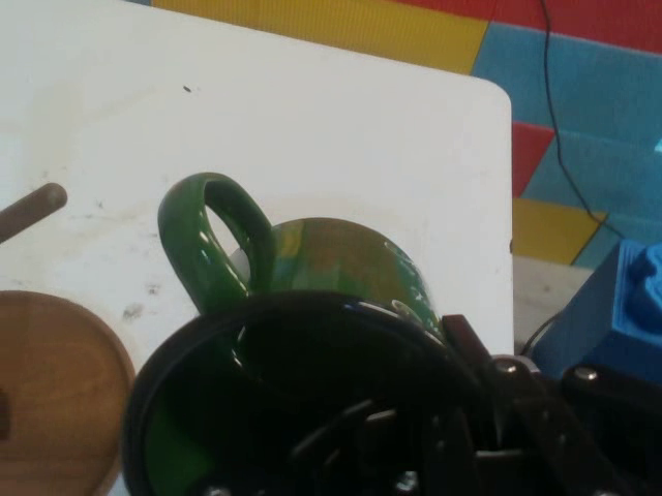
**Question:** Are the camera and the spot at pixel (558, 58) separated by more than 400 mm? Yes or no?
**Answer:** yes

**Question:** How much distance separates the camera from the spot at pixel (154, 133)? Roughly is fine.
**Answer:** approximately 467 mm

**Question:** Please determine whether the spot at pixel (314, 68) is closer to the camera than the spot at pixel (39, 396). Yes or no?
**Answer:** no

**Question:** what depth is the spot at pixel (223, 59) at
Roughly is fine.
**Answer:** approximately 528 mm

